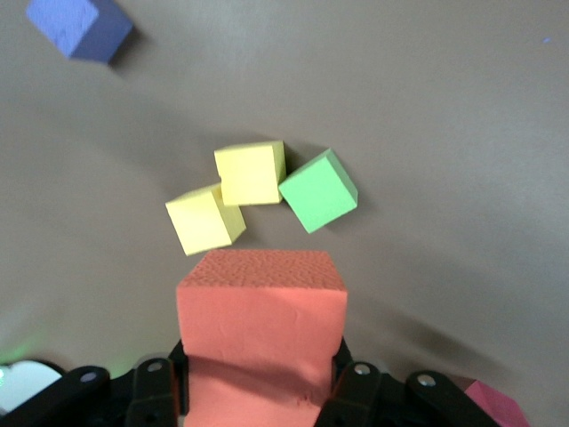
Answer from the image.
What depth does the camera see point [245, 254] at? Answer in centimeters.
~16.0 centimeters.
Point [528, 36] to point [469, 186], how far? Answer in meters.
~0.152 meters.
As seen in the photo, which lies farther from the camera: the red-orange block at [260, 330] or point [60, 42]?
Point [60, 42].
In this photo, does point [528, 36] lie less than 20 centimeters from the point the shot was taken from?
Nope.
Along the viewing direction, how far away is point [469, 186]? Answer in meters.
~0.382 meters.
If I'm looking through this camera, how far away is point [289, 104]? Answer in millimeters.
~390 millimeters.
